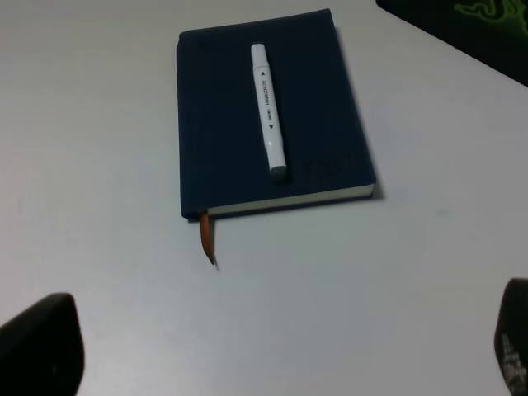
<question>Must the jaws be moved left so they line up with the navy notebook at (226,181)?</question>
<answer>yes</answer>
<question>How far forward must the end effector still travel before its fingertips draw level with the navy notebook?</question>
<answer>roughly 27.4 centimetres</answer>
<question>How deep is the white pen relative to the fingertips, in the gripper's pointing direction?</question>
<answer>roughly 30.1 centimetres</answer>
